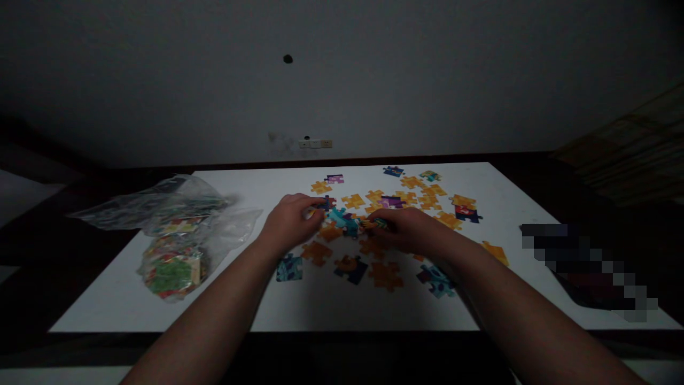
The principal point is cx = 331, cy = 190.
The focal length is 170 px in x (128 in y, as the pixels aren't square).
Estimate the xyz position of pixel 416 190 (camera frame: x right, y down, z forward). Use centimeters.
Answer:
(21.6, 0.0, 41.8)

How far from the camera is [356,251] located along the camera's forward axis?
314 mm

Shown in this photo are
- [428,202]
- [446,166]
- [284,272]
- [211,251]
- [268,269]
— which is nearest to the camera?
[268,269]

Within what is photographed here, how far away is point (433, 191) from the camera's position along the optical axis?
0.412 metres

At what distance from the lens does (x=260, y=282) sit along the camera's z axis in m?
0.255

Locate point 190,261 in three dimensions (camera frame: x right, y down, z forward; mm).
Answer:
(-238, 160, 279)

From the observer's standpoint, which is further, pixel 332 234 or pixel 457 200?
pixel 457 200

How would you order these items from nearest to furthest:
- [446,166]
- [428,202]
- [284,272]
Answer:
[284,272] < [428,202] < [446,166]

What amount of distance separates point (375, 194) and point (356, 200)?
0.181 feet

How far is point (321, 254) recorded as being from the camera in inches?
12.26

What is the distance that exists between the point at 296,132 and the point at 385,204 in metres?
1.082

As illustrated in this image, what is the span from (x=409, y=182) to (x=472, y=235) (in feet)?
0.650

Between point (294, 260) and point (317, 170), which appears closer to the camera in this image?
point (294, 260)

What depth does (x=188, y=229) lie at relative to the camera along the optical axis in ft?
1.058

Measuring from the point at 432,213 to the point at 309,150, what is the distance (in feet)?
3.656

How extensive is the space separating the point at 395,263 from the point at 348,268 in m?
0.084

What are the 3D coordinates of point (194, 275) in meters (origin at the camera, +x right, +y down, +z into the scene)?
(-0.229, 0.187, 0.276)

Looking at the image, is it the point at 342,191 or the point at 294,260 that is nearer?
the point at 294,260

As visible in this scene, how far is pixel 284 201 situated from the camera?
0.311 metres

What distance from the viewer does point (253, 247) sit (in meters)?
0.271

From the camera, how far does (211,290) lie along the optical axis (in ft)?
0.728

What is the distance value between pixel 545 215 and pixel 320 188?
0.504 meters

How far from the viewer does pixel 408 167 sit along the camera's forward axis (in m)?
0.481
